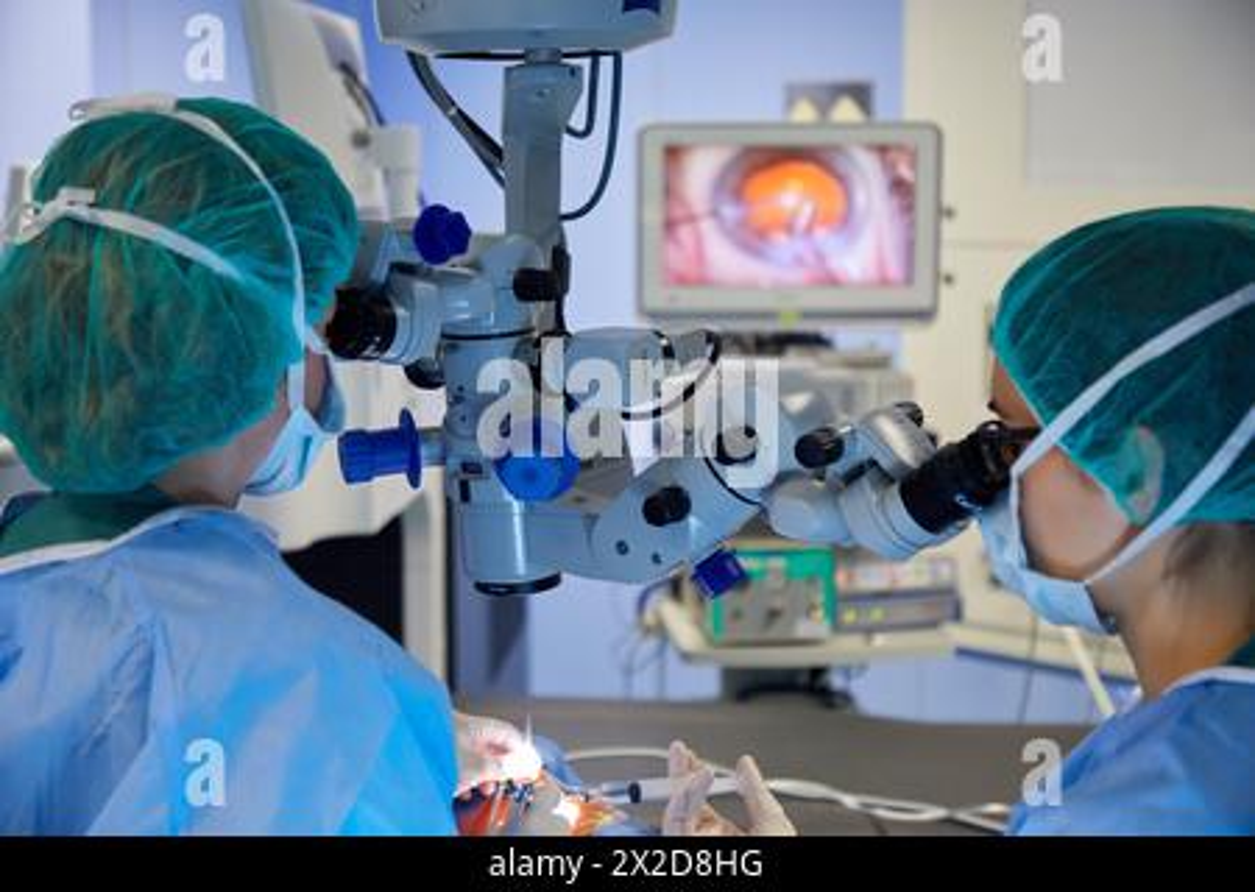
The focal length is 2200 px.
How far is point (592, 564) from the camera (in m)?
1.859
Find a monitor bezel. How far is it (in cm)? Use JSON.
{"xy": [787, 296], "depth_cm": 333.6}
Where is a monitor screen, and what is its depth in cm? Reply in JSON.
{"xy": [790, 221], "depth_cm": 334.9}
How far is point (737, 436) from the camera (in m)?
1.801
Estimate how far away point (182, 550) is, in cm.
176.4
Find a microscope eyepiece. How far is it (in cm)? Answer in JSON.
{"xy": [963, 475], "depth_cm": 174.6}
